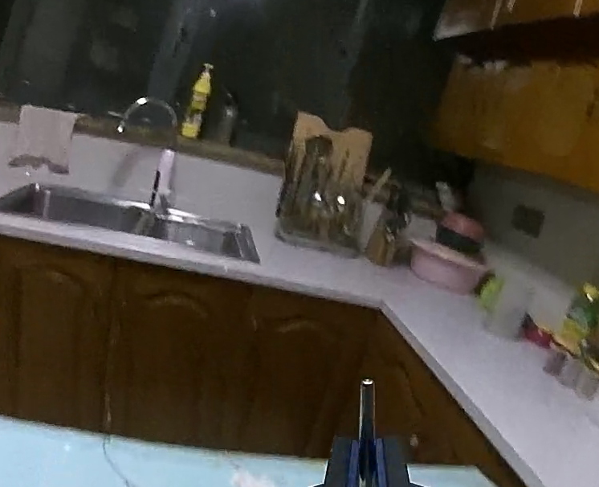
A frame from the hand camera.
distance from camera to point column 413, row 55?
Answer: It's about 189 cm away.
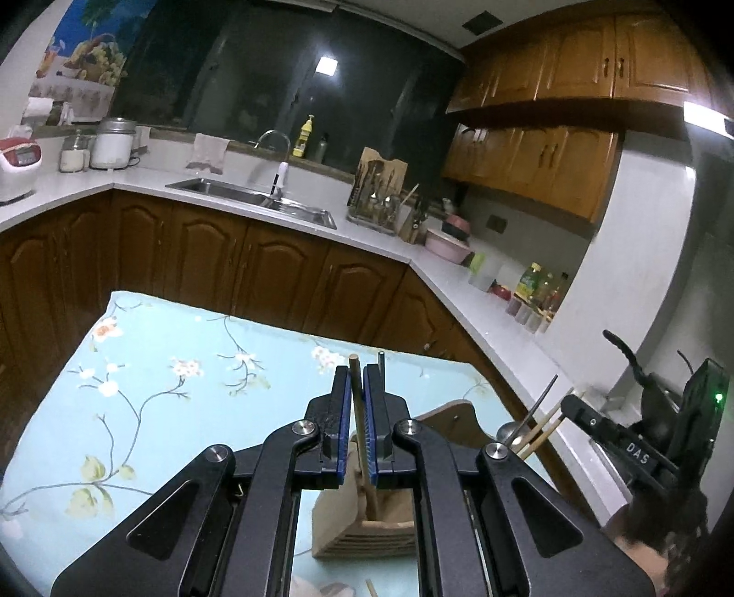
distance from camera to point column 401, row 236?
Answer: It's about 164 cm away.
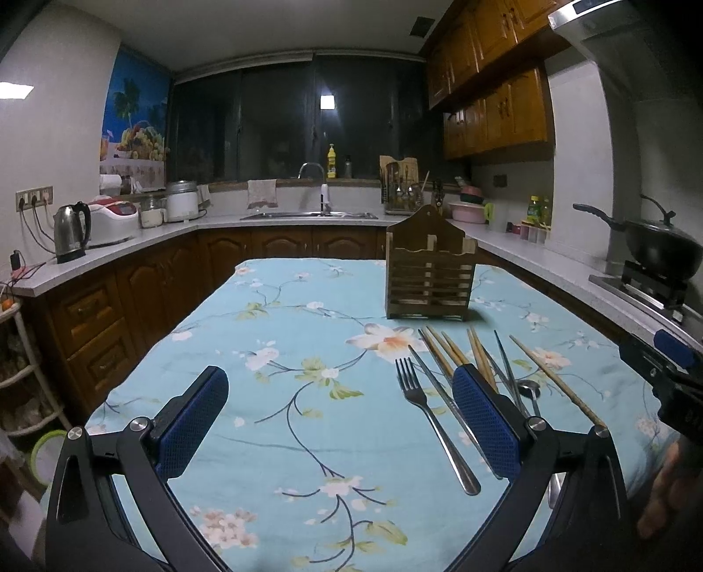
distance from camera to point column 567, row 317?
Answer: It's about 41 cm away.
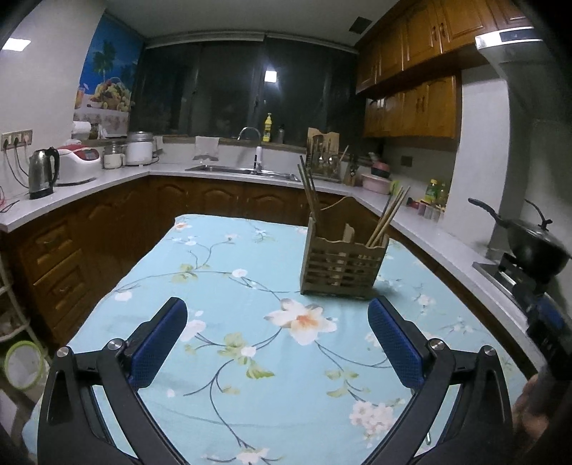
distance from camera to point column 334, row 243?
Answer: It's about 37 cm away.
